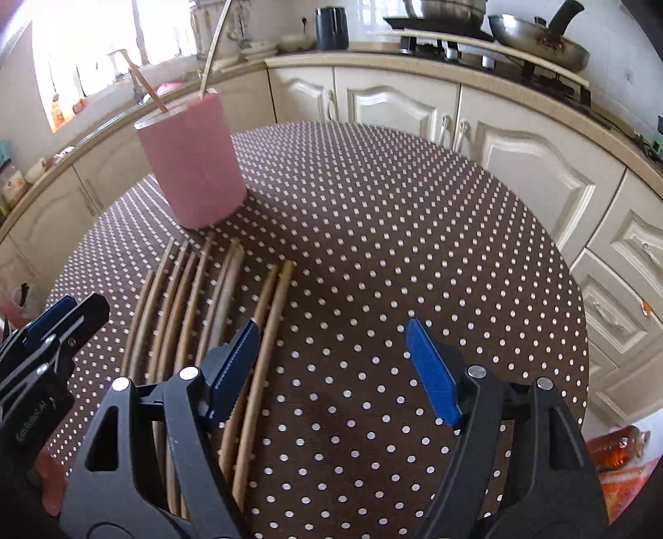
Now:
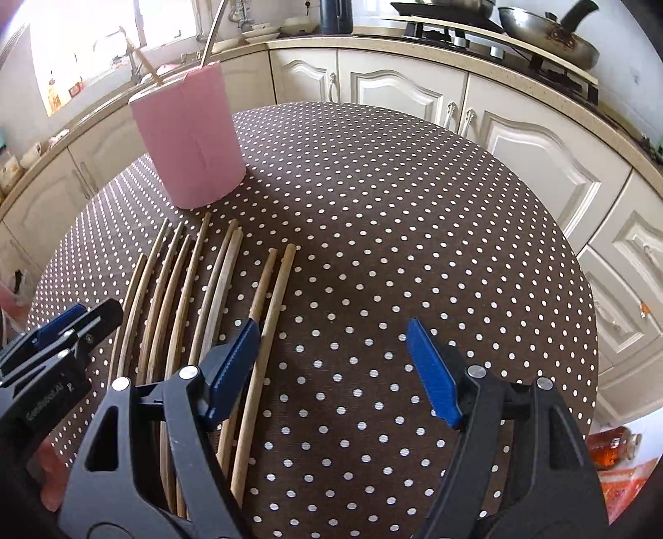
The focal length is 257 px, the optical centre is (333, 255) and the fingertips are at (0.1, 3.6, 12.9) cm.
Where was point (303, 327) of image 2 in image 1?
[299, 335]
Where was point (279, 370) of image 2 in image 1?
[277, 374]
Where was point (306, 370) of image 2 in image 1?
[301, 373]
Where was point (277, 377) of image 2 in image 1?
[275, 380]
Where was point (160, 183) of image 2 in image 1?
[166, 204]
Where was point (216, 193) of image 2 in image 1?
[219, 214]
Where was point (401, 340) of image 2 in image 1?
[388, 346]
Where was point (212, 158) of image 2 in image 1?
[215, 181]
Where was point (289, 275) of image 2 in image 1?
[288, 289]
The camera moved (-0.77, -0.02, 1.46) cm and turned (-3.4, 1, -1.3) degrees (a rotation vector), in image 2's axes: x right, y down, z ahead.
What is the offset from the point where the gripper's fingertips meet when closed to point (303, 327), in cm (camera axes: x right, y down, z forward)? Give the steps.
Same point in image 1: (299, 335)
Lens distortion: small
With the camera's turn undone = (299, 335) rotated by (3.4, -1, 1.3) degrees = (293, 318)
Disparity in x = 293 - 303 = -10 px
Pixels from centre = 293 - 333 = -40 px
Depth = (focal length * move right - pixels from centre * move ahead) / disparity = (257 * (-0.77) - (-40) * 1.46) / (-10) = (-197.89 - (-58.4)) / (-10) = -139.49 / (-10) = 13.9 cm
Right of the camera ~ -1.7 cm
Down from the camera ~ 4.1 cm
Offset = (right, down, depth) - fingertips = (-1.7, 4.1, 13.9) - (0.1, 3.6, 12.9) = (-1.8, 0.5, 1.0) cm
Between the fingers? maybe
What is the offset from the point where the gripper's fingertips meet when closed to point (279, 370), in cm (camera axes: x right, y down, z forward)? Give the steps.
Same point in image 1: (277, 374)
Lens distortion: too large to triangulate
Depth ~ 11.5 cm
Right of the camera ~ -2.6 cm
Down from the camera ~ 5.7 cm
Offset = (right, down, depth) - fingertips = (-2.6, 5.7, 11.5) - (0.1, 3.6, 12.9) = (-2.7, 2.1, -1.4) cm
Between the fingers? maybe
